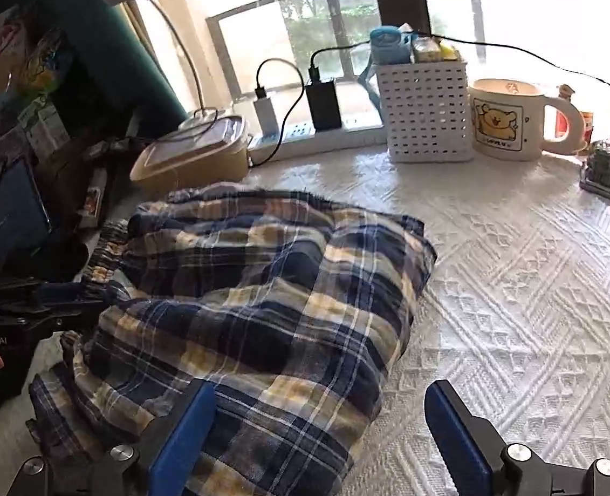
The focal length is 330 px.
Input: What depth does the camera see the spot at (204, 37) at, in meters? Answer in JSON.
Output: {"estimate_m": 1.687}
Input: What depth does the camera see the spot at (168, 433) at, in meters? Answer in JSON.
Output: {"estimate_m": 0.074}
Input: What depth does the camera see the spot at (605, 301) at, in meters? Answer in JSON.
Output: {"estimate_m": 0.153}
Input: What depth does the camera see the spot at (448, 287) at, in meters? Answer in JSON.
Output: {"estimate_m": 0.204}
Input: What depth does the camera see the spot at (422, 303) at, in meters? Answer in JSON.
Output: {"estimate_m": 0.201}
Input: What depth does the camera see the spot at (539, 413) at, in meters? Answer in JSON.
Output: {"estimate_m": 0.121}
